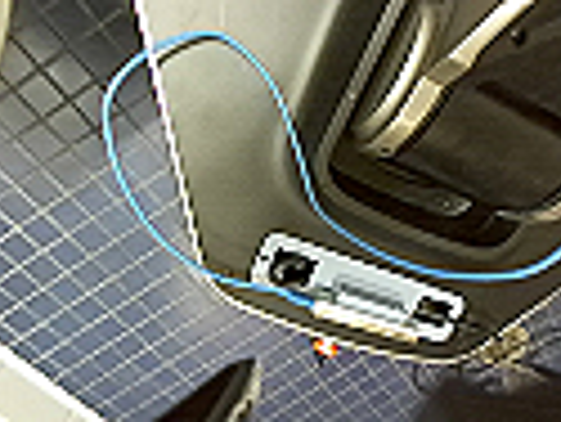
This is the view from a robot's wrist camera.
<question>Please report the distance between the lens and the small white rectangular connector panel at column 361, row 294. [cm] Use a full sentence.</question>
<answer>The distance between the lens and the small white rectangular connector panel at column 361, row 294 is 37 centimeters.</answer>
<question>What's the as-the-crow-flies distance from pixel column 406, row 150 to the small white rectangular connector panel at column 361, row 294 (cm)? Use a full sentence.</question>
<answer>The distance separating pixel column 406, row 150 and the small white rectangular connector panel at column 361, row 294 is roughly 15 centimeters.</answer>
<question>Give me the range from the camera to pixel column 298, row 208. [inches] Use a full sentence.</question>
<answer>Looking through the camera, pixel column 298, row 208 is about 14 inches away.</answer>
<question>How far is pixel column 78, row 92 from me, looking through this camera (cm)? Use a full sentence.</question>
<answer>From where the picture was taken, pixel column 78, row 92 is about 61 centimeters away.</answer>
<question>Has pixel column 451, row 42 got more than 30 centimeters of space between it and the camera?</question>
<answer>no</answer>
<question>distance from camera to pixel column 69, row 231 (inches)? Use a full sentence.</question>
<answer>Pixel column 69, row 231 sits 27 inches from the camera.</answer>
